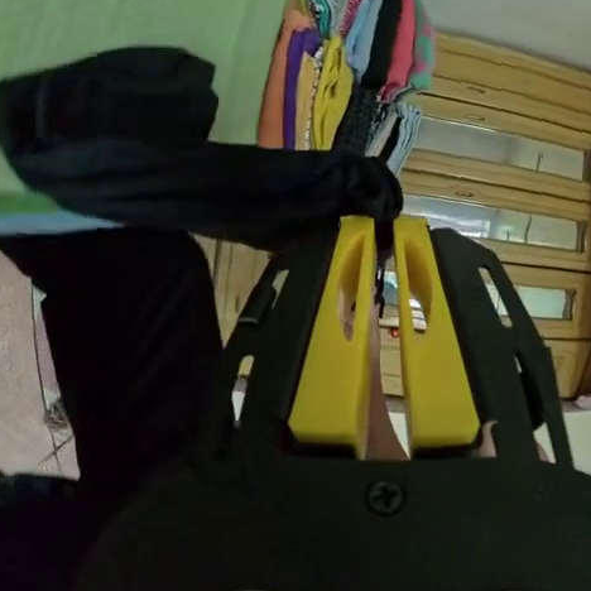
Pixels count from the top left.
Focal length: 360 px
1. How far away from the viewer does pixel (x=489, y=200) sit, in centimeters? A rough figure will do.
The estimated depth of pixel (x=489, y=200) from the camera is 168 centimeters.
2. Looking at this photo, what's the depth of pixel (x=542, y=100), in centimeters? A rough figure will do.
The distance from the camera to pixel (x=542, y=100) is 147 centimeters.
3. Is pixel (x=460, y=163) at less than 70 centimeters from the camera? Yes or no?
no
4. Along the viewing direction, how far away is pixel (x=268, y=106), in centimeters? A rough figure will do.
The estimated depth of pixel (x=268, y=106) from the camera is 81 centimeters.
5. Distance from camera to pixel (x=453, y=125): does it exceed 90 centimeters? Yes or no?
yes
